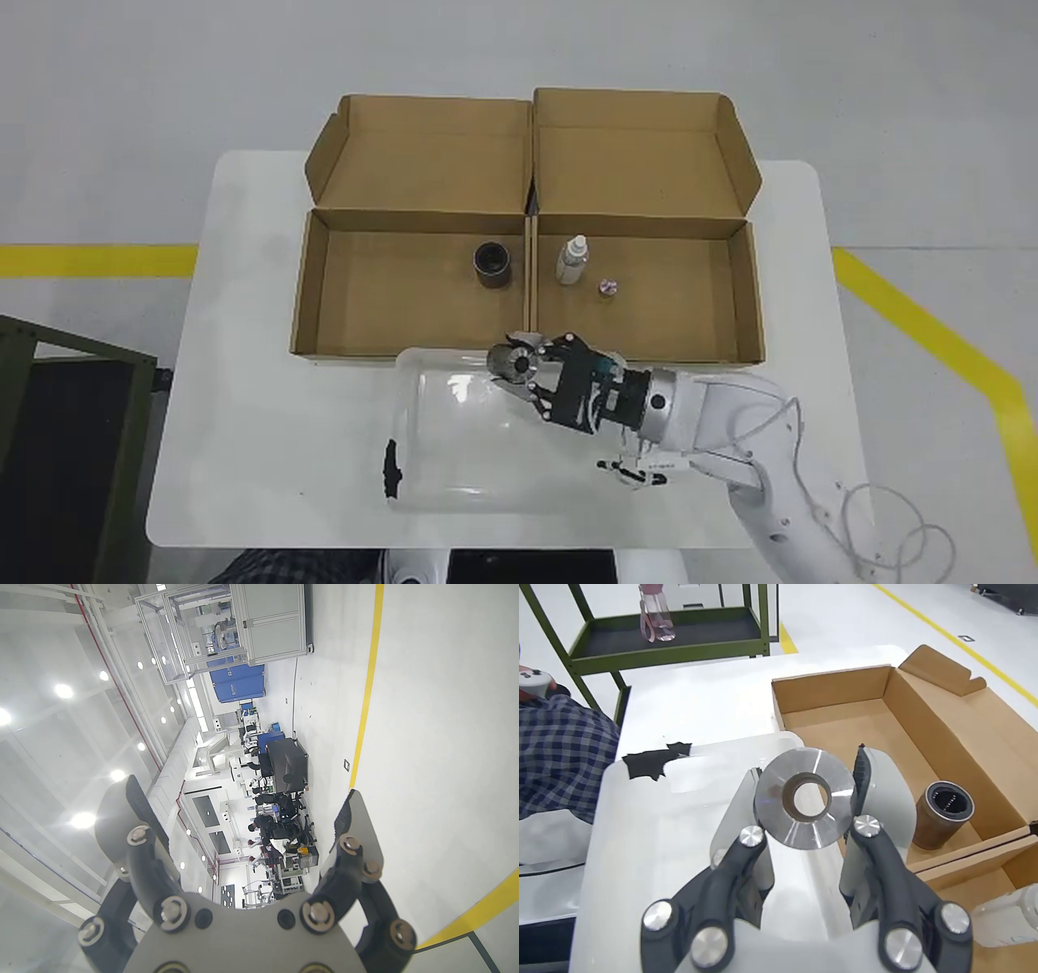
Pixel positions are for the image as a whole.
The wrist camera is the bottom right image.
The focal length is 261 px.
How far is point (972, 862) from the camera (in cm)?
23.5
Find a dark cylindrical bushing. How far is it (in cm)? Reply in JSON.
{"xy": [944, 813], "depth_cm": 26.2}
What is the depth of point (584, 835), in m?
0.92
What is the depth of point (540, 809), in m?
0.38
